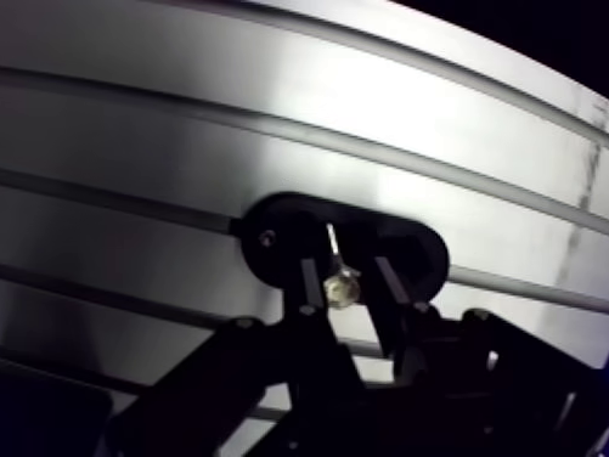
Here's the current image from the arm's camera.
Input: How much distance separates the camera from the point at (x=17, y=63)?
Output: 182 mm.
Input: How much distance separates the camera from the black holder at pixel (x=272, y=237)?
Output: 212 mm.
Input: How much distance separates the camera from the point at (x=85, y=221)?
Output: 206 mm.
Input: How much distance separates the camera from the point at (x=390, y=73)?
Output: 211 mm.
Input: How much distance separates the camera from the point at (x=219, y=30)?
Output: 195 mm.
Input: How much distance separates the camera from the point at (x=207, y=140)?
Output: 206 mm.
